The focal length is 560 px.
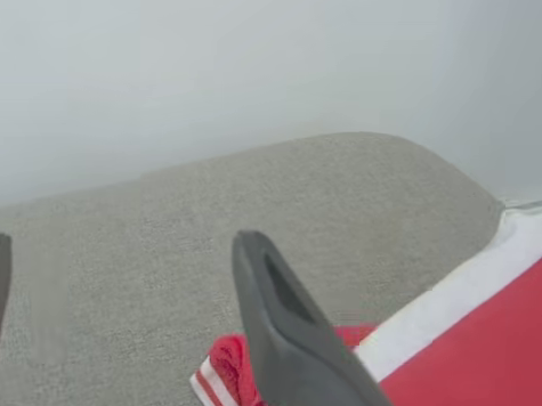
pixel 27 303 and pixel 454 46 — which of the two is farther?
pixel 454 46

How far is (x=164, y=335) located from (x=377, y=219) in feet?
0.551

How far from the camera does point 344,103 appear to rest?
62.2 centimetres

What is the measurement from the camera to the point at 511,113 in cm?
72.4

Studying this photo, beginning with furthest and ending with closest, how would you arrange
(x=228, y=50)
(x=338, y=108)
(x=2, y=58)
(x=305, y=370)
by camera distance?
(x=338, y=108) > (x=228, y=50) > (x=2, y=58) > (x=305, y=370)

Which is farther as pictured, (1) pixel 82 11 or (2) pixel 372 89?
(2) pixel 372 89

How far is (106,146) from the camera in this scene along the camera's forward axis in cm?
54.3

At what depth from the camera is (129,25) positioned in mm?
480

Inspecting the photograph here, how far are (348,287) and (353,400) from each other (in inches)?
10.55

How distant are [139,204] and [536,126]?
0.548 metres

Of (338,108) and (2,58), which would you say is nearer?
(2,58)

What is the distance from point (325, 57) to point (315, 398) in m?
0.532

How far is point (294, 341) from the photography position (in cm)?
8.4

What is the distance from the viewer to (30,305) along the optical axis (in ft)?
1.012

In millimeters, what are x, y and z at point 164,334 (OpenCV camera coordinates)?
(-57, 71, 299)

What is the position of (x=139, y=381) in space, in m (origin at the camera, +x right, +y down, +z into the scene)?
(-0.065, 0.090, 0.275)

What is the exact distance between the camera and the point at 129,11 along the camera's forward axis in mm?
473

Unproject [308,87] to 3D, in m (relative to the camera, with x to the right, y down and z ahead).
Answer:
(0.036, -0.118, 0.593)

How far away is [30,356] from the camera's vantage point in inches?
11.03

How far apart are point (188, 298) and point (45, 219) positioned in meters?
0.131

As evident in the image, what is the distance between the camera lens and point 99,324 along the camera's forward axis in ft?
0.983

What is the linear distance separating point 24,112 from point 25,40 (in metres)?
0.070

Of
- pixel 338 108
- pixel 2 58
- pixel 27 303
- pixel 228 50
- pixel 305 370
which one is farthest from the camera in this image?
pixel 338 108
